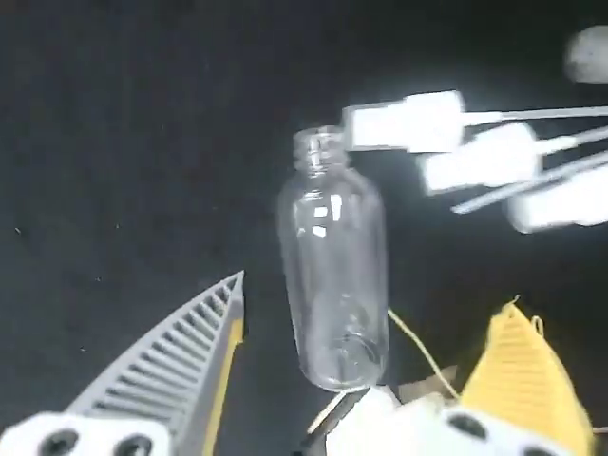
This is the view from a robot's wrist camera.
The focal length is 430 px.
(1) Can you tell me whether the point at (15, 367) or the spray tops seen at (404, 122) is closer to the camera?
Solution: spray tops seen at (404, 122)
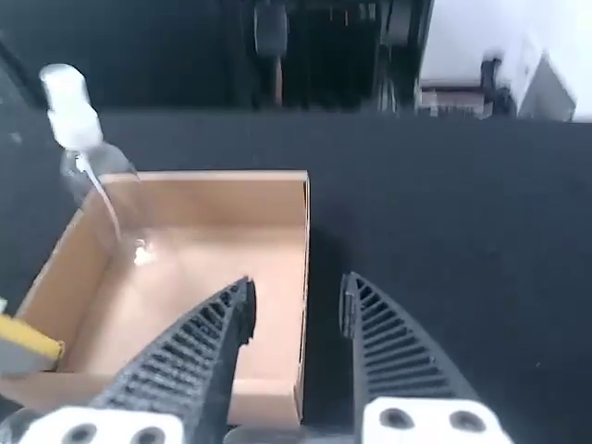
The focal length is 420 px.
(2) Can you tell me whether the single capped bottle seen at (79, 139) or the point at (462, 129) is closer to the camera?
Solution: single capped bottle seen at (79, 139)
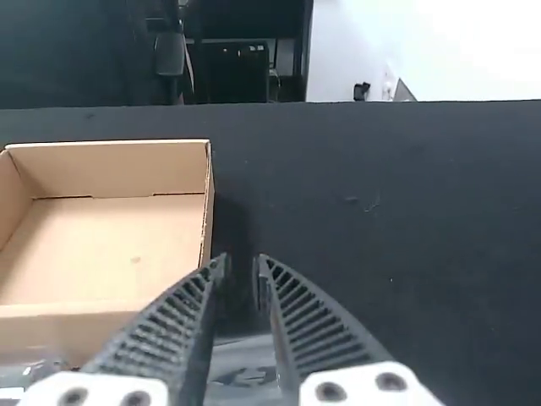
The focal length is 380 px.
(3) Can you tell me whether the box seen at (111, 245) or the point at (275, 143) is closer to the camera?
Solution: box seen at (111, 245)
